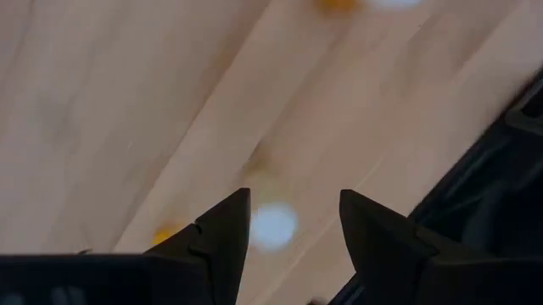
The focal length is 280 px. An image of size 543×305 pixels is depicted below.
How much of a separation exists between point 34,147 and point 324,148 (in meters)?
0.206

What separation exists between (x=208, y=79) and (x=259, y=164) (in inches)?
2.92

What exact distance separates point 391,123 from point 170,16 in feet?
0.601

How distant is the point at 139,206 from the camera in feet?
0.695

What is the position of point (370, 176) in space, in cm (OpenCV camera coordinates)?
(8.6, 1.9, 24.3)

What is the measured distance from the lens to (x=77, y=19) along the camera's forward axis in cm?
16.2

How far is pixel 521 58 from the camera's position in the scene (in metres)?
0.224

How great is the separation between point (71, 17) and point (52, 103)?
0.183 feet

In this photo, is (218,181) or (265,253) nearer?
(218,181)

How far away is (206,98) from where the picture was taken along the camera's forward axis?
19.2 cm

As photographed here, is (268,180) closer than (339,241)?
Yes

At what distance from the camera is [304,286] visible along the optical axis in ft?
0.902

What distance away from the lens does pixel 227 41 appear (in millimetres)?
181

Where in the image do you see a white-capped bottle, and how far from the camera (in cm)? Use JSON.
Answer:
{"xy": [274, 228], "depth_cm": 24.2}

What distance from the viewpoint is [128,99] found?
183 mm

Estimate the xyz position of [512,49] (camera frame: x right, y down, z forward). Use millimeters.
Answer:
(193, -85, 220)

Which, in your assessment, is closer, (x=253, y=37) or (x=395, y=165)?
(x=253, y=37)

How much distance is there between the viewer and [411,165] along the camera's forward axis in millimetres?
249
